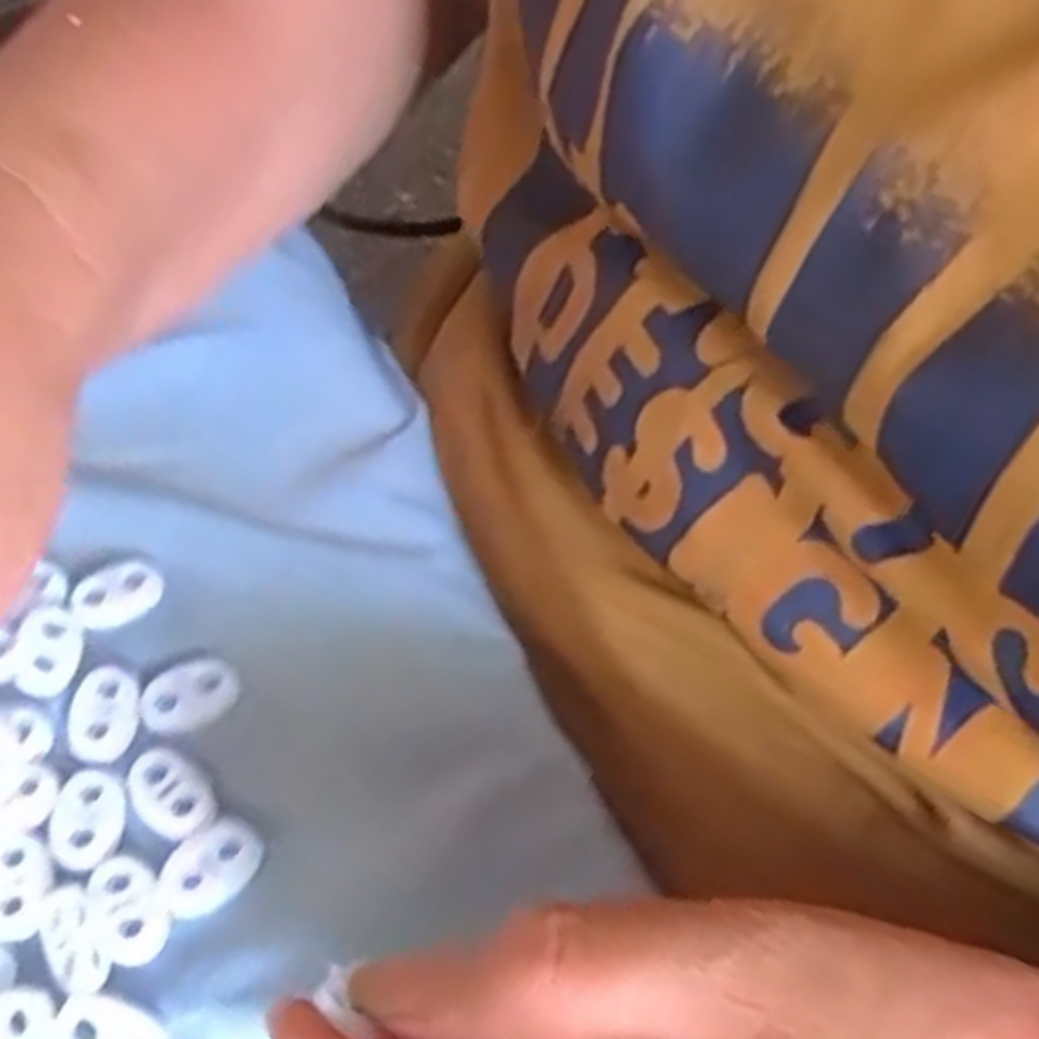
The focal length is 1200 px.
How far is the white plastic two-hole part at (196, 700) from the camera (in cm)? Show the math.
Edge pixels: (141, 719), (237, 674)
Physical span ≈ 2.4 cm
Apparent span = √((237 - 141)² + (719 - 674)²) = 106 px
Depth = focal length × physical span / apparent span = 1200 × 2.4 / 106 = 27.2 cm
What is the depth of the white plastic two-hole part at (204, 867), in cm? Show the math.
Edge pixels: (162, 903), (256, 833)
Physical span ≈ 2.4 cm
Apparent span = √((256 - 162)² + (903 - 833)²) = 117 px
Depth = focal length × physical span / apparent span = 1200 × 2.4 / 117 = 24.6 cm
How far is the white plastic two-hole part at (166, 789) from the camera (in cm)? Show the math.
Edge pixels: (141, 754), (195, 831)
Physical span ≈ 2.0 cm
Apparent span = √((195 - 141)² + (831 - 754)²) = 94 px
Depth = focal length × physical span / apparent span = 1200 × 2.0 / 94 = 25.5 cm
